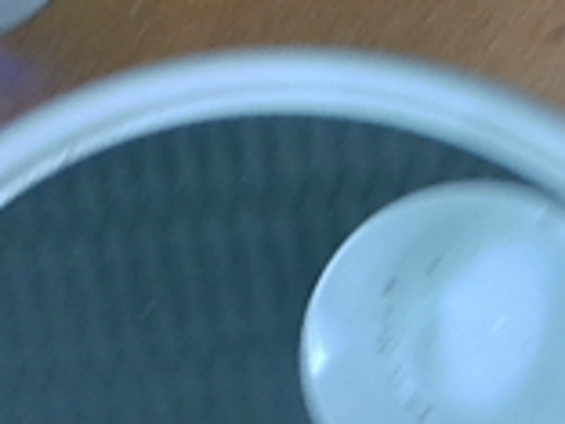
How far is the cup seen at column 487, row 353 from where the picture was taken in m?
roughly 0.291 m
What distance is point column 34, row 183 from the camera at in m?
roughly 0.334 m
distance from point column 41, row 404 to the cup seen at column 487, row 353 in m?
roughly 0.132 m
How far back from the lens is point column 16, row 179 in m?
roughly 0.333 m
